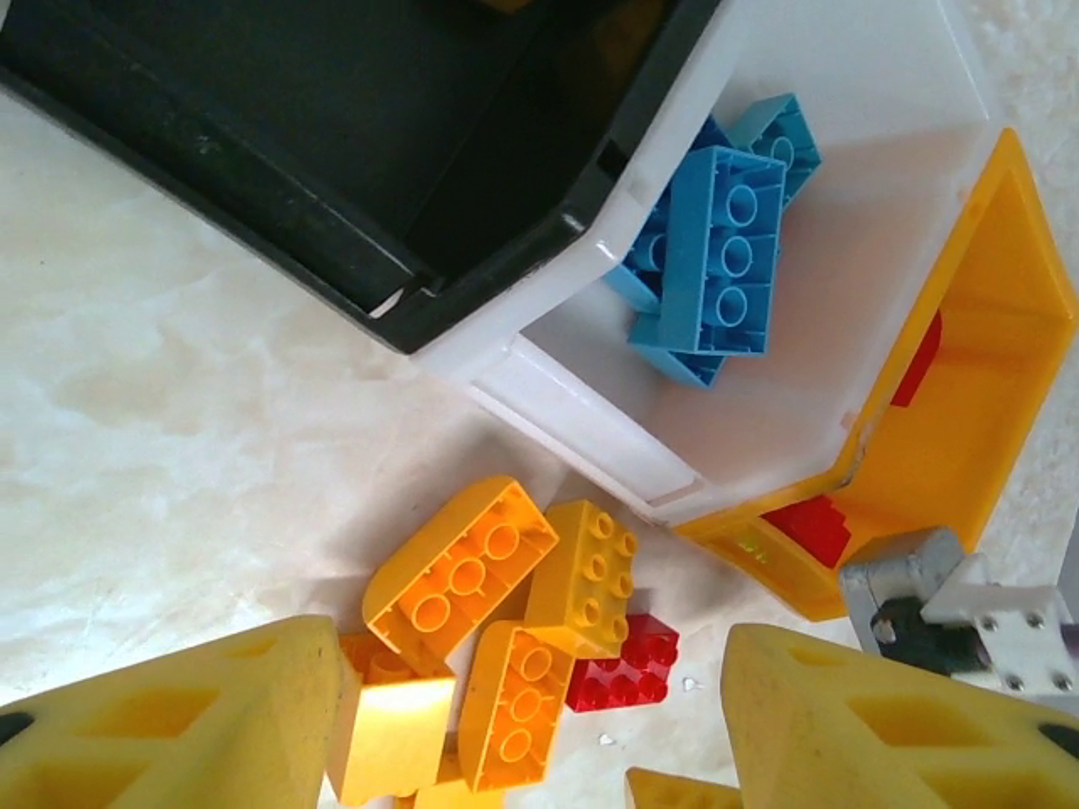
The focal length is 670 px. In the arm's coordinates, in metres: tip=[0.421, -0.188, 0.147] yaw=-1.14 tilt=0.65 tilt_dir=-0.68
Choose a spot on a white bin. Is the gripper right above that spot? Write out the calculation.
White bin: at (885, 76)
Going straight down, the gripper lands at: (291, 455)
Offset right in the image ≈ 0.195 m
Offset up in the image ≈ 0.125 m
Image right, in the arm's axes = (cos(yaw), sin(yaw)) = (cos(-1.14), sin(-1.14)) = (0.418, -0.909)
Image up, in the arm's axes = (-sin(yaw), cos(yaw)) = (0.909, 0.418)
Move = offset right × image right + offset up × image up = 0.195 × (0.418, -0.909) + 0.125 × (0.909, 0.418) = (0.195, -0.125) m
Goal = tip + move = (0.421, -0.188) + (0.195, -0.125) = (0.616, -0.313) m
Length of the move = √(0.195² + (-0.125)²) = 0.232 m
Lined up (within 0.02 m)? 0.232 ≥ 0.02, so no
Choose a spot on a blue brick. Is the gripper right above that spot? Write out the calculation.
Blue brick: at (773, 130)
Going straight down, the gripper lands at: (291, 455)
Offset right in the image ≈ 0.170 m
Offset up in the image ≈ 0.108 m
Image right, in the arm's axes = (cos(yaw), sin(yaw)) = (cos(-1.14), sin(-1.14)) = (0.418, -0.909)
Image up, in the arm's axes = (-sin(yaw), cos(yaw)) = (0.909, 0.418)
Move = offset right × image right + offset up × image up = 0.170 × (0.418, -0.909) + 0.108 × (0.909, 0.418) = (0.169, -0.109) m
Goal = tip + move = (0.421, -0.188) + (0.169, -0.109) = (0.590, -0.297) m
Length of the move = √(0.169² + (-0.109)²) = 0.201 m
Lined up (within 0.02 m)? 0.201 ≥ 0.02, so no
